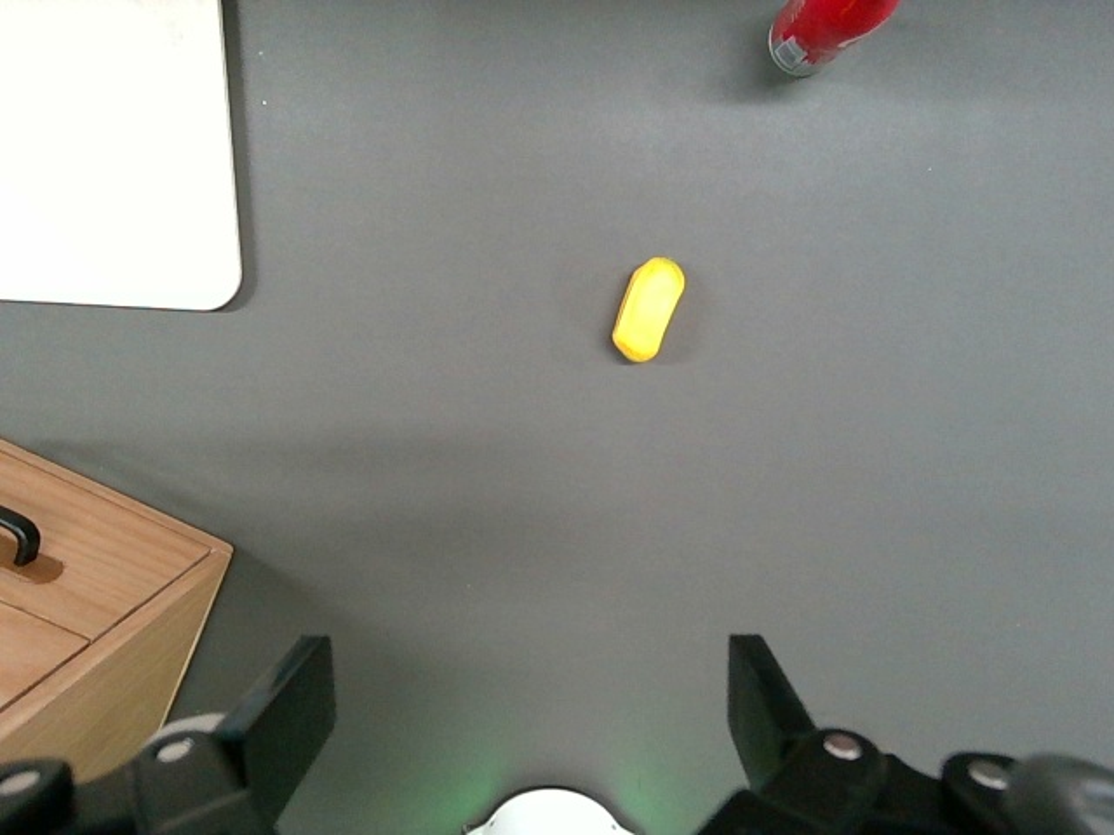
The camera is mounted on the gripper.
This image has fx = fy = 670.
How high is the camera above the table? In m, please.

0.561 m.

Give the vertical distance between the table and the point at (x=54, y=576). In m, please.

0.118 m.

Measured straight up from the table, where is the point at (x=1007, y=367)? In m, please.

0.000 m.

